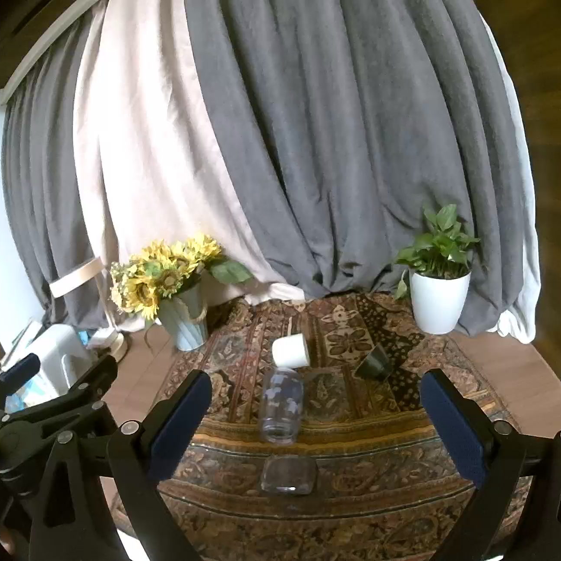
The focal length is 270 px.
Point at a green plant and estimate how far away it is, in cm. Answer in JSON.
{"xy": [439, 302], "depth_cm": 50.8}
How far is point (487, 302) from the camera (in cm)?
49.5
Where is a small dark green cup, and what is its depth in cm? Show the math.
Pixel: (374, 367)
Endpoints: (366, 379), (387, 354)
Span in the image = √((387 − 366)² + (379 − 354)²) = 33 px
Actual span ≈ 5.8 cm
Depth = focal length × actual span ÷ span in the image = 270 × 5.8 ÷ 33 = 47.5 cm
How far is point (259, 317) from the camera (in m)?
0.73
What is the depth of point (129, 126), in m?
0.46
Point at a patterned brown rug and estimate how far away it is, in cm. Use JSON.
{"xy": [355, 509], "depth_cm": 25.7}
